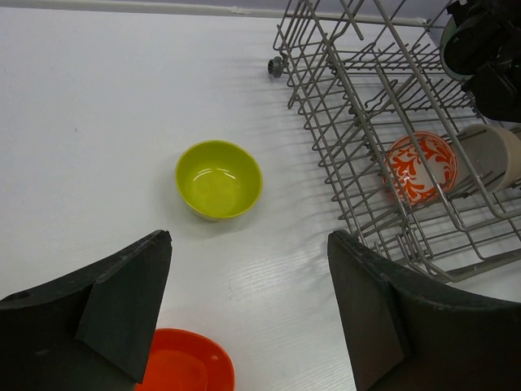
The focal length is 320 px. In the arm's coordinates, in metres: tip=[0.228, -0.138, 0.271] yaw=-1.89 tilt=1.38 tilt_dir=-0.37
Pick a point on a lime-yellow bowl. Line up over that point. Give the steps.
Lime-yellow bowl: at (217, 175)
Spot straight below the gripper: (201, 314)
Offset right in the picture ≈ 0.007 m
Offset up in the picture ≈ 0.188 m
Picture right, in the arm's axes = (cos(yaw), sin(yaw)) = (cos(-1.89), sin(-1.89)) = (-0.314, -0.949)
Picture up, in the arm's axes = (-sin(yaw), cos(yaw)) = (0.949, -0.314)
Move = offset right * picture right + offset up * picture up = 0.007 * (-0.314, -0.949) + 0.188 * (0.949, -0.314) = (0.176, -0.066) m
Target = tip + move = (0.228, -0.138) + (0.176, -0.066) = (0.404, -0.204) m
Distance to move = sqrt(0.176^2 + (-0.066)^2) = 0.188 m
Lined up before the move (within 0.02 m)? 0.188 >= 0.02, so no
